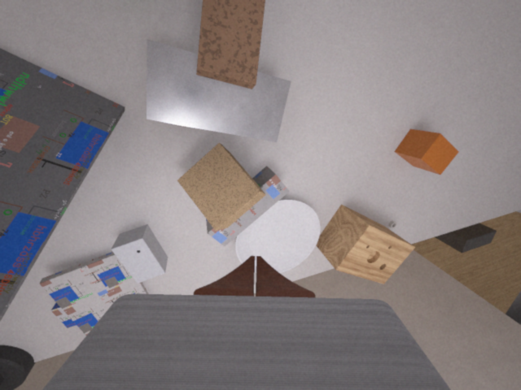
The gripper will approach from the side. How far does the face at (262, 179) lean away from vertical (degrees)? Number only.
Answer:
1
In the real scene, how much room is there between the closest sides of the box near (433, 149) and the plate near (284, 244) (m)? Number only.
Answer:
0.17
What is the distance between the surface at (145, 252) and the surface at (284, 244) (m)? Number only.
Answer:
0.21
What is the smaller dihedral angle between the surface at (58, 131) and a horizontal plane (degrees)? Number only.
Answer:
43
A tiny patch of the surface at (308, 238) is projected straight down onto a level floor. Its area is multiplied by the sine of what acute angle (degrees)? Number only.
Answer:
70
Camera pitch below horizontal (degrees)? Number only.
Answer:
61
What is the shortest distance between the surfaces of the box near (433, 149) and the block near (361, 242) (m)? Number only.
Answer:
0.12
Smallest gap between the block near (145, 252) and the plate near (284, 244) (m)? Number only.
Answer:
0.10
